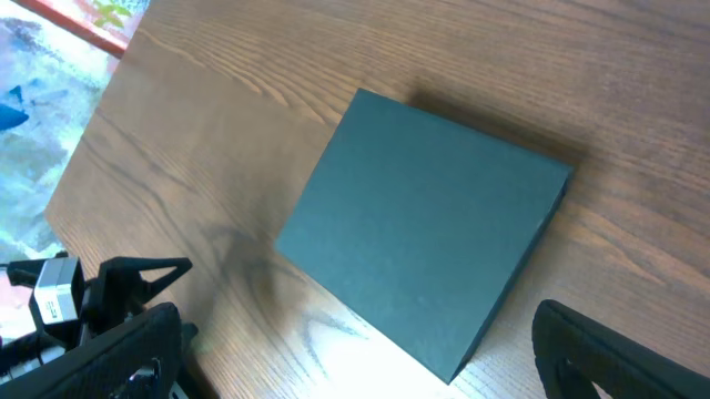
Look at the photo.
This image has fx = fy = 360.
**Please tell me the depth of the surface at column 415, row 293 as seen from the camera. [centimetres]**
about 28.5 centimetres

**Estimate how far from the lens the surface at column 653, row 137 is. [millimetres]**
about 301 millimetres

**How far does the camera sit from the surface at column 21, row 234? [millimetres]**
about 810 millimetres

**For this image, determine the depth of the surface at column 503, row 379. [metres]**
about 0.316 metres

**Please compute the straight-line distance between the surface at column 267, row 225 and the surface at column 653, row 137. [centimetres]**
about 41.6 centimetres

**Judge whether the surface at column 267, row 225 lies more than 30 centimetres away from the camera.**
yes

